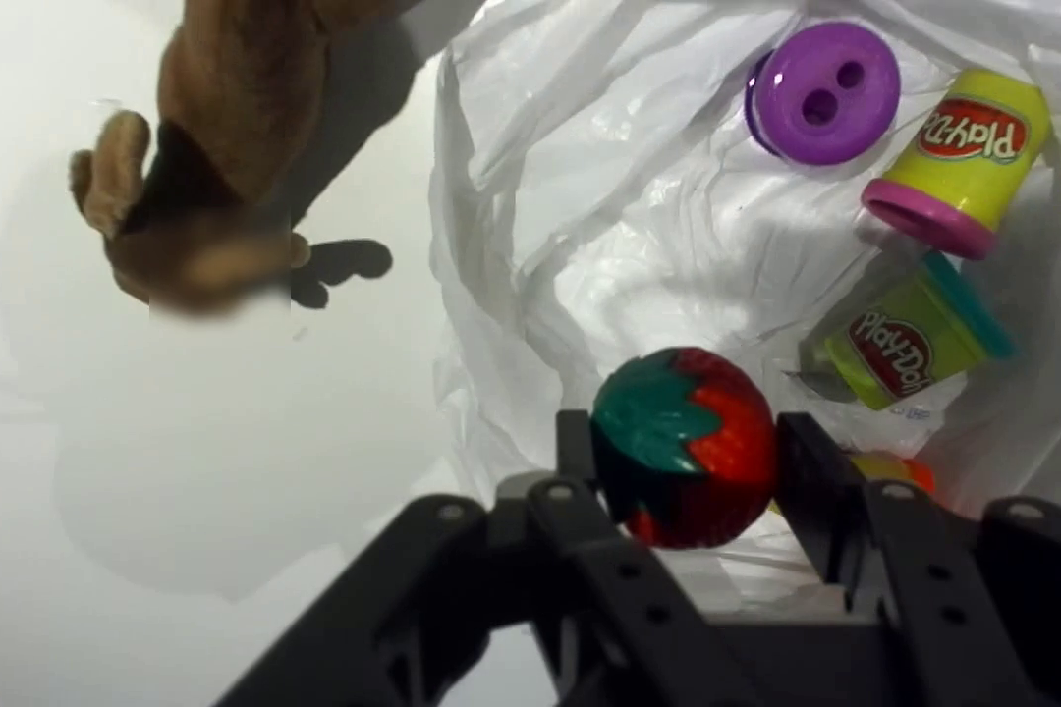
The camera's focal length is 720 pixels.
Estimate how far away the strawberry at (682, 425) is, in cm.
16.0
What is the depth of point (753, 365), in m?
0.32
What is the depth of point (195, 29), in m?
0.23
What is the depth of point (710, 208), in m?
0.30
